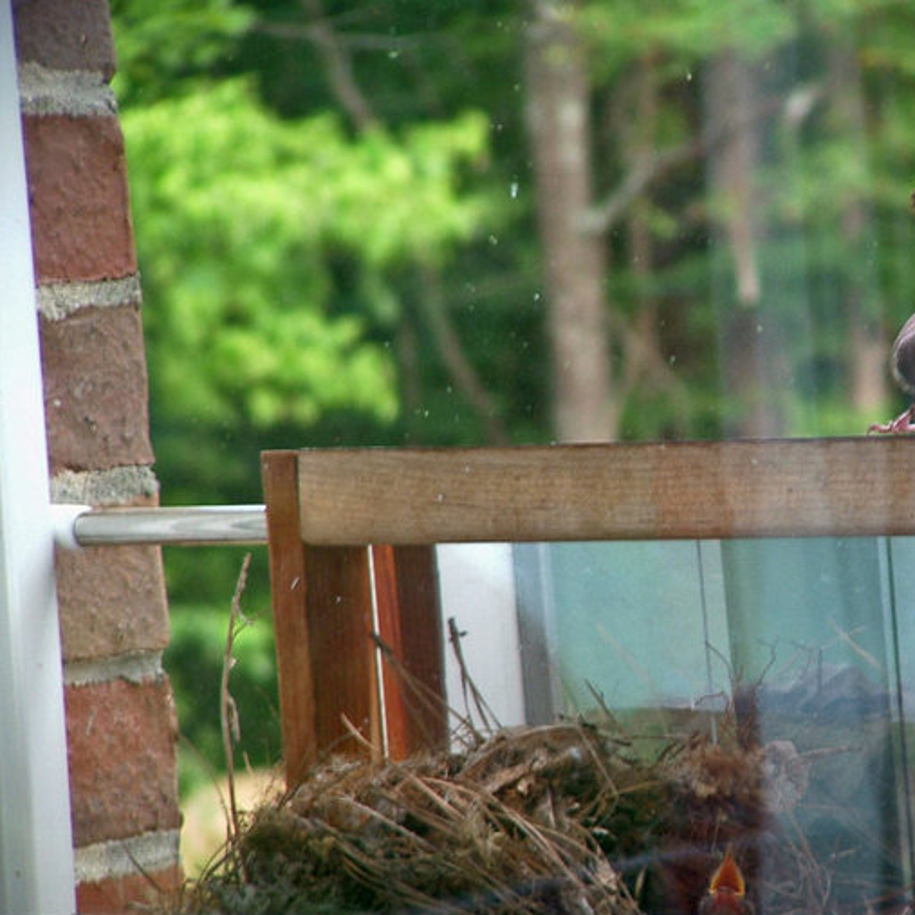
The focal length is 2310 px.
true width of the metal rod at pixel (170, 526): 1.5 cm.
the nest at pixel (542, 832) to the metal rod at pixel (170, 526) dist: 20.7 cm.
